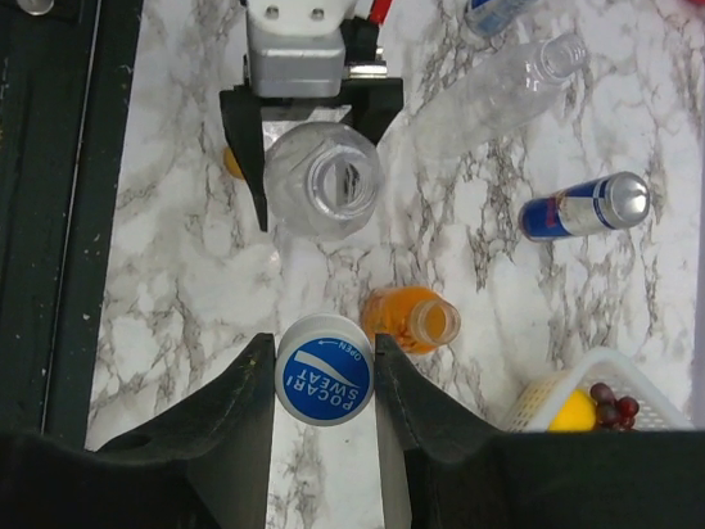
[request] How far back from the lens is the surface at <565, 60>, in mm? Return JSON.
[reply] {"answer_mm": 364}
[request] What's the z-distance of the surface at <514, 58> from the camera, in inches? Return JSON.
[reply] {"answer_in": 15.5}
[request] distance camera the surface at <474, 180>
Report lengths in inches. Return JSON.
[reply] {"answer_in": 22.4}
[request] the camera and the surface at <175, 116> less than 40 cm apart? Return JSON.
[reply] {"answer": false}
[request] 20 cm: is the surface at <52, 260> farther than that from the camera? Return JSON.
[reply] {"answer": true}
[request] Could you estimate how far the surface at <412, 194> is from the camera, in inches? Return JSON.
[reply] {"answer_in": 21.4}
